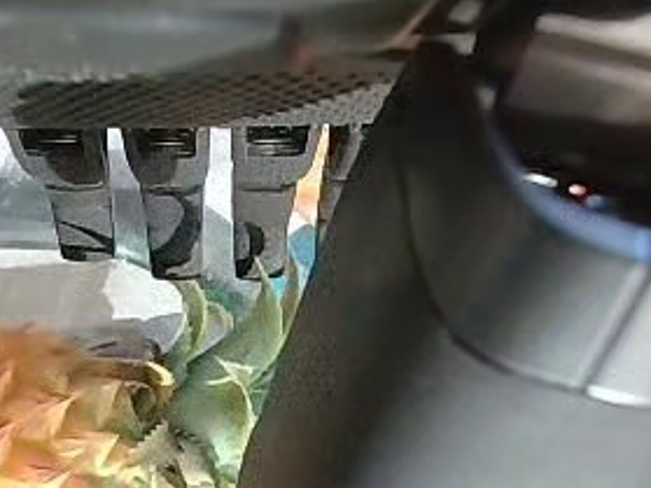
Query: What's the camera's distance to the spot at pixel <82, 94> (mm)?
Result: 86 millimetres.
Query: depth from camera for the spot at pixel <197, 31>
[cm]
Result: 6.2 centimetres.
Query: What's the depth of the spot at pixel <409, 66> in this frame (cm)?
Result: 6.4 centimetres.
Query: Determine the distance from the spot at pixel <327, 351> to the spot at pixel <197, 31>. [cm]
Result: 3.0 centimetres.
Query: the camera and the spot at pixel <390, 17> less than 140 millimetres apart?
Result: Yes.
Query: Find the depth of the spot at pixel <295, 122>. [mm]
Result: 96 millimetres.
